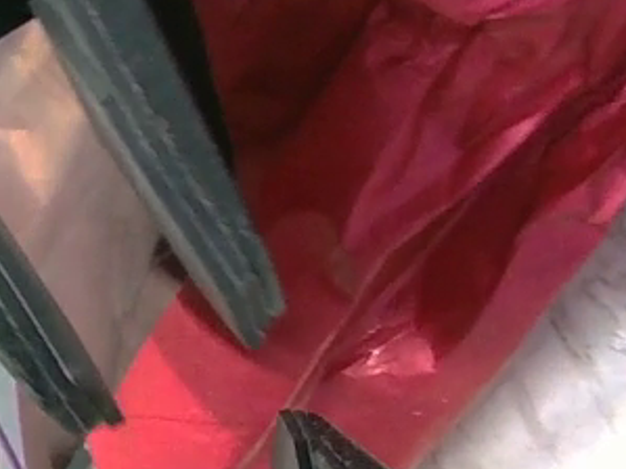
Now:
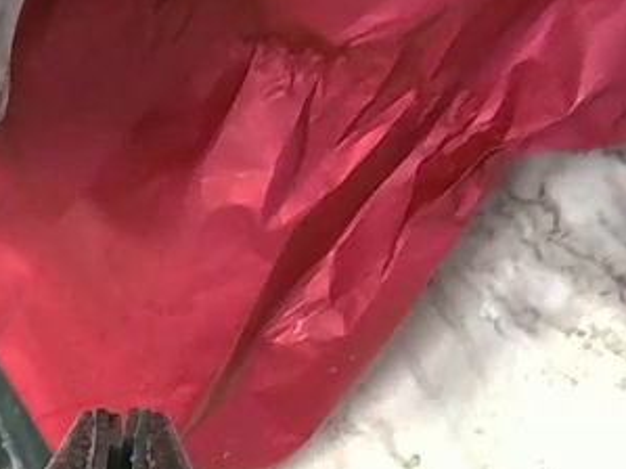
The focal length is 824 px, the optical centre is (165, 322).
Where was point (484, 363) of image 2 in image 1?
[617, 409]
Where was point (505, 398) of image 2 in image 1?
out of view
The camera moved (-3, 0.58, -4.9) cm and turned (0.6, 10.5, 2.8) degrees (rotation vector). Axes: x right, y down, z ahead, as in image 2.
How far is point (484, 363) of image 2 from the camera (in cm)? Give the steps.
Match in image 1: (617, 409)
Lens distortion: small
Corrected for the turn = (617, 409) rotated by (-0.6, -10.5, -2.8) degrees = (441, 394)
Parallax in x = 441 − 484 = -43 px
Pixels from centre = 441 − 165 = 276 px
Depth = (focal length × move right − pixels from centre × move ahead) ÷ parallax = (824 × (-3) − 276 × (-4.9)) ÷ (-43) = (-2472 − (-1352.4)) ÷ (-43) = -1119.6 ÷ (-43) = 26.0 cm
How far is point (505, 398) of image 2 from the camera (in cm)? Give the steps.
Match in image 1: out of view, so can't triangulate
Depth by eye ≈ 25.8 cm
